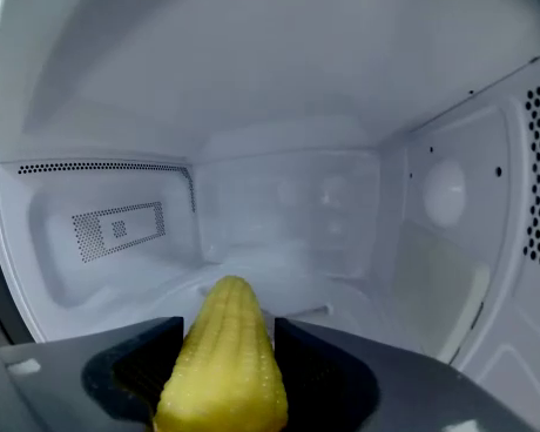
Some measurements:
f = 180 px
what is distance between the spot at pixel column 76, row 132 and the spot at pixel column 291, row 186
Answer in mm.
~260 mm

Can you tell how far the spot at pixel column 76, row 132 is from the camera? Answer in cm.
Somewhere near 9.2 cm.

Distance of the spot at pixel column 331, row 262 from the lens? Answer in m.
Roughly 0.256 m from the viewpoint.

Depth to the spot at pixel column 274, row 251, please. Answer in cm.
I'd estimate 29.0 cm.

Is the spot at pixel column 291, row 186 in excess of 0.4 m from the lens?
No

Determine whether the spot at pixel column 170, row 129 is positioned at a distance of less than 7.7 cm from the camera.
No

